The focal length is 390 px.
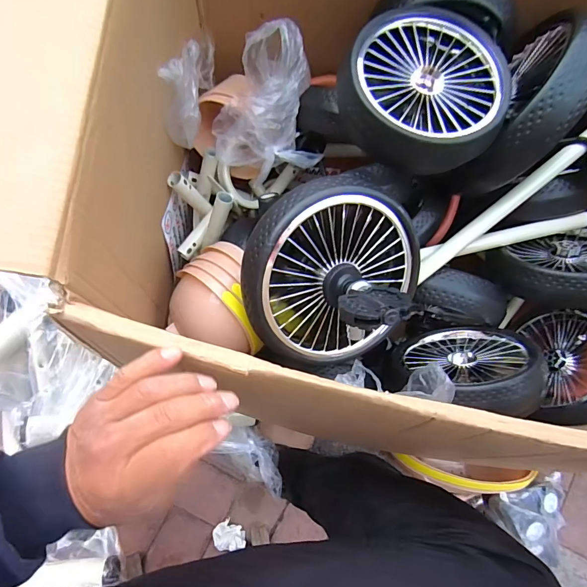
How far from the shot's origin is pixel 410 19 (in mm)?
529

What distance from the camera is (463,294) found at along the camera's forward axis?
0.624 m

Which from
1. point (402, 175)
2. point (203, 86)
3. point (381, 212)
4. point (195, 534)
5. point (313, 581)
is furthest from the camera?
point (195, 534)

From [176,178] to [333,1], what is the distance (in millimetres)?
348

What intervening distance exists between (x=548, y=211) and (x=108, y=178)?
63.6 centimetres

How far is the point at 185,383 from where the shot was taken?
0.258 metres

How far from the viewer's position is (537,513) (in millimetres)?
660

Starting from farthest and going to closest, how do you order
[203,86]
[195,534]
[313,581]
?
[195,534]
[203,86]
[313,581]

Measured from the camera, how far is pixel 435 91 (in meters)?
0.528

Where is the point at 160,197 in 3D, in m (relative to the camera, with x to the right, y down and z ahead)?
(-0.197, -0.138, 0.578)

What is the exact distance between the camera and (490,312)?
0.656m

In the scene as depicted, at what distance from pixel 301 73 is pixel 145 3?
215mm

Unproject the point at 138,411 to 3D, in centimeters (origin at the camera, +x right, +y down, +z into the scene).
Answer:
(-10.1, 7.7, 23.9)

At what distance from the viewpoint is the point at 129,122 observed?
0.404 meters

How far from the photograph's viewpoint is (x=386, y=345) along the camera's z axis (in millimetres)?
756

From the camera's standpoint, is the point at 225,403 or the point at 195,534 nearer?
the point at 225,403

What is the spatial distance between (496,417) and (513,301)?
0.546 metres

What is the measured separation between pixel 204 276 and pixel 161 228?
12.6 cm

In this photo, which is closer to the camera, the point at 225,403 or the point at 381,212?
the point at 225,403

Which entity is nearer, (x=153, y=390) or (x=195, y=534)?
(x=153, y=390)

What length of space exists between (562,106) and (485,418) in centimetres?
39.7

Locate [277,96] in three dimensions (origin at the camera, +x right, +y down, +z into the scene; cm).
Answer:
(-2.4, -26.1, 55.8)

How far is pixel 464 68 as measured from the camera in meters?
0.551
